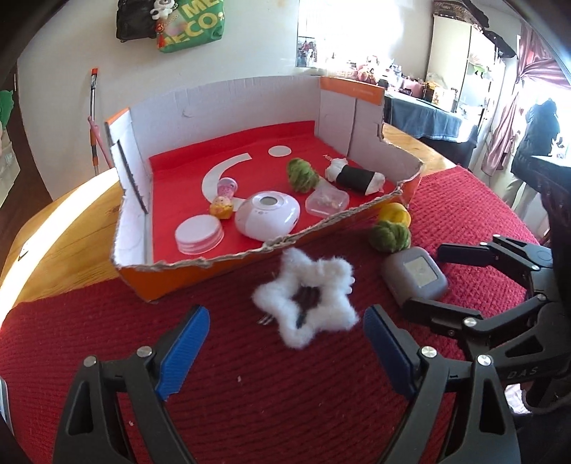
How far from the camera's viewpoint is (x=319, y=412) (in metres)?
0.099

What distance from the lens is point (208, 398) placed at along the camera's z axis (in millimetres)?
101

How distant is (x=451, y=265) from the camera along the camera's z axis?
166mm

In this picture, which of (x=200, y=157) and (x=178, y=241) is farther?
(x=200, y=157)

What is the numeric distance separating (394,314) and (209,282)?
0.137 meters

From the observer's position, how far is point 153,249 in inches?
6.69

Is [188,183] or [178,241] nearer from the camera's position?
[178,241]

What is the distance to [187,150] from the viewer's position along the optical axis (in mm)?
256

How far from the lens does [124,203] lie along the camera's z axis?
0.142 metres

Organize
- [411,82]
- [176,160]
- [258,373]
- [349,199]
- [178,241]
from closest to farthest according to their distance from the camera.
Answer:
1. [258,373]
2. [178,241]
3. [349,199]
4. [176,160]
5. [411,82]

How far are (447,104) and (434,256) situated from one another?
5.246 ft

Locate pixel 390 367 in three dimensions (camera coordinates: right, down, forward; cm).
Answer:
(4.3, 4.9, 7.3)

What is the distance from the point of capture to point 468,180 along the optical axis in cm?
29.5

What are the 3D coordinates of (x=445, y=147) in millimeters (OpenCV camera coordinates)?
(1102, -687, 1095)

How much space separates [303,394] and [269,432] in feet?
0.102

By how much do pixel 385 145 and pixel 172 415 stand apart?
31.8 centimetres

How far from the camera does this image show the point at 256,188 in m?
0.229
